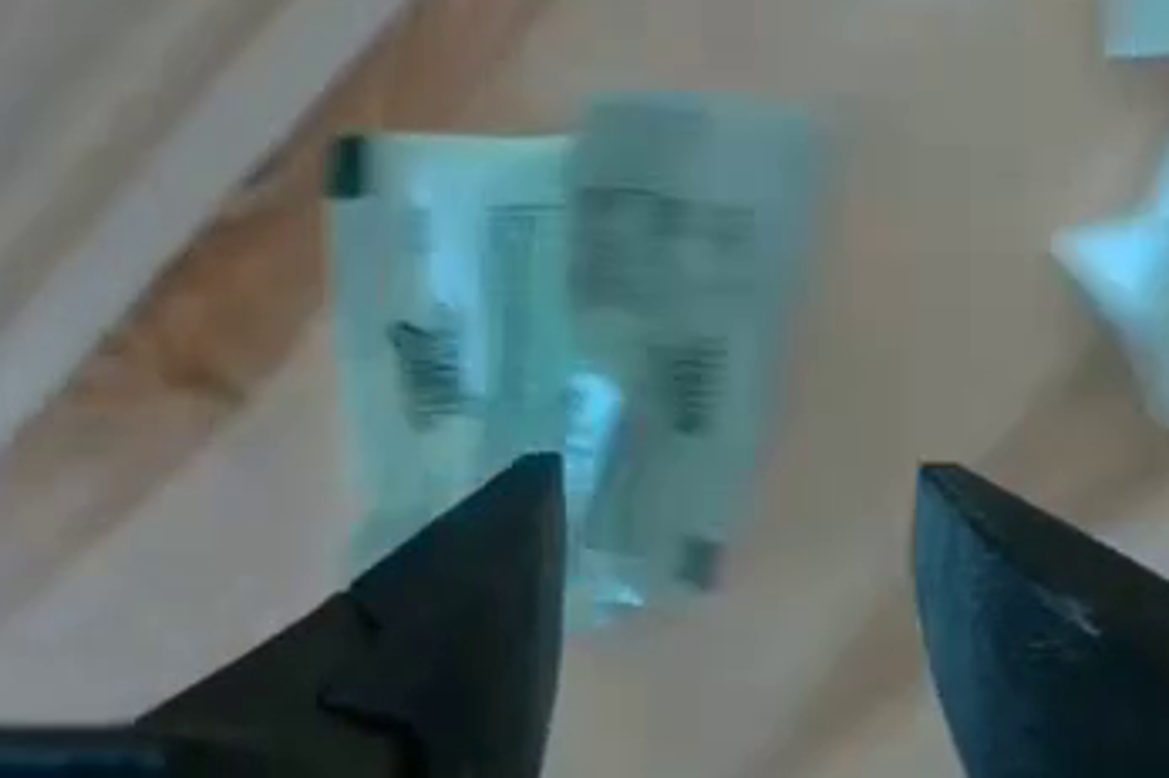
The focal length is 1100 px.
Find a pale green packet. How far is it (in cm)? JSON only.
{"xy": [695, 166], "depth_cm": 13.3}
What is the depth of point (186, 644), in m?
0.131
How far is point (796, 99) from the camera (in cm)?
13.5
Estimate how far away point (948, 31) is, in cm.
13.8
